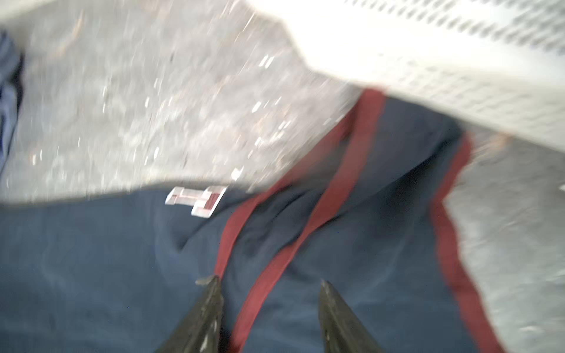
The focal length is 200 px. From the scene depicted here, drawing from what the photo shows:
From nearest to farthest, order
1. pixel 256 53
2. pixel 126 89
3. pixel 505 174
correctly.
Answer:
pixel 505 174, pixel 256 53, pixel 126 89

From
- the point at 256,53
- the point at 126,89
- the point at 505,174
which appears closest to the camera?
the point at 505,174

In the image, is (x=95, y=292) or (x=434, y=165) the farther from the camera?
(x=95, y=292)

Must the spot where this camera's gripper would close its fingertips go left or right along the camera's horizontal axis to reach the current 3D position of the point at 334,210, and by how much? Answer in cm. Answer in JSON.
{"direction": "right", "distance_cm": 6.1}

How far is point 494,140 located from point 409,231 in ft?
0.345

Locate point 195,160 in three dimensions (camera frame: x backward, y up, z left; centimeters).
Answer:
(-23.3, 1.7, 9.0)

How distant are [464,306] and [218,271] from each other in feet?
0.713

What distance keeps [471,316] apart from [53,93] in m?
0.560

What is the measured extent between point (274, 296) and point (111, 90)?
0.327 m

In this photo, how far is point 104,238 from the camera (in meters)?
0.244

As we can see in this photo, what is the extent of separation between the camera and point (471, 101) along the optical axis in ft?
0.482

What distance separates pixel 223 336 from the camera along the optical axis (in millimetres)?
195

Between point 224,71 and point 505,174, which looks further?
point 224,71

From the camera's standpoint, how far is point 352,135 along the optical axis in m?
0.199

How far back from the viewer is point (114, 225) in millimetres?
244

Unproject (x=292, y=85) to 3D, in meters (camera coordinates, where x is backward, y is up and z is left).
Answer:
(-0.221, 0.094, -0.022)

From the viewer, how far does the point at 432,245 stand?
6.79 inches

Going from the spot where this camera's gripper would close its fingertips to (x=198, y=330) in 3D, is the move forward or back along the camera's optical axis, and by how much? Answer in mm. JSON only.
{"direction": "back", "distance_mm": 31}

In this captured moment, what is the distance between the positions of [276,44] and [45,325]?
1.408ft

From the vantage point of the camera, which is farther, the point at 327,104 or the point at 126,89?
the point at 126,89

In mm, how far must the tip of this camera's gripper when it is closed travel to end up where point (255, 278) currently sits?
112

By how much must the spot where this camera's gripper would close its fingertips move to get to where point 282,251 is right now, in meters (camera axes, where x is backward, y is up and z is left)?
(-0.100, -0.019, -0.011)

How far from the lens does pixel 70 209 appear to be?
26.2cm

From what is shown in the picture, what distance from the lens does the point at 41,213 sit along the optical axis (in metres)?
0.272

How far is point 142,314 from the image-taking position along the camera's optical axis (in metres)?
0.220

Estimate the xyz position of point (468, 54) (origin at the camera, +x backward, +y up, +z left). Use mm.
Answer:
(-100, 58, -100)

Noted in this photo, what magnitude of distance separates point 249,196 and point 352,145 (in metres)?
0.117
